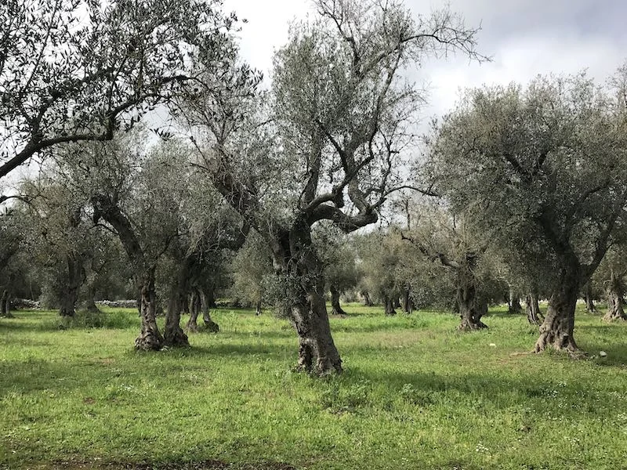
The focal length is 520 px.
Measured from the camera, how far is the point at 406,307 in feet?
196

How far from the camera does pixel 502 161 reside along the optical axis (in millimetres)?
18422

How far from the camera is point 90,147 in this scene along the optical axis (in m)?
14.4

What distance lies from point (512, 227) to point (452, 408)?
9.16m

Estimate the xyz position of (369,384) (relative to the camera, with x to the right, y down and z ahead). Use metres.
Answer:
(1.45, 3.86, 13.52)

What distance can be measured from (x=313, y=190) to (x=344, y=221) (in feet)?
4.09

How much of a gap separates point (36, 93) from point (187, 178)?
9.41m

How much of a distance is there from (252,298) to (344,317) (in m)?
12.3

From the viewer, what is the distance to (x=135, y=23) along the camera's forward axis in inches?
292

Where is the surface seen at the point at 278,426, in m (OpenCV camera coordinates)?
(-0.67, 3.68, 10.05)

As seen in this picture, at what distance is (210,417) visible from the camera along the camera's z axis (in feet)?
34.9

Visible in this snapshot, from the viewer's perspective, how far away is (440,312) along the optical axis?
191 ft

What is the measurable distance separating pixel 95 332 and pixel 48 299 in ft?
114

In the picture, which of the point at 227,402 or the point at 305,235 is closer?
the point at 227,402

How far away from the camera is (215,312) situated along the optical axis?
51.4m

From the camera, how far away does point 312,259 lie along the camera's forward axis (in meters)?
15.3

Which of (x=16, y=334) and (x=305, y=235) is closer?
(x=305, y=235)

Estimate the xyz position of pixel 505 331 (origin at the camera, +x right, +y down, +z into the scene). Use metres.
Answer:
(10.92, 5.49, 29.69)

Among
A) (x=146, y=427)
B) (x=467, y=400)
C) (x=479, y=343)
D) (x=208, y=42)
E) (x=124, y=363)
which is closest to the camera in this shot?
(x=208, y=42)

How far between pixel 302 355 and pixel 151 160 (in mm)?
9861

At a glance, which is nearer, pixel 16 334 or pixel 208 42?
pixel 208 42

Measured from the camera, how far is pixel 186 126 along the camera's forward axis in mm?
11953

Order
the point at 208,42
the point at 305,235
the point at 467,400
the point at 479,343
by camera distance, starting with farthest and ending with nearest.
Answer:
the point at 479,343
the point at 305,235
the point at 467,400
the point at 208,42
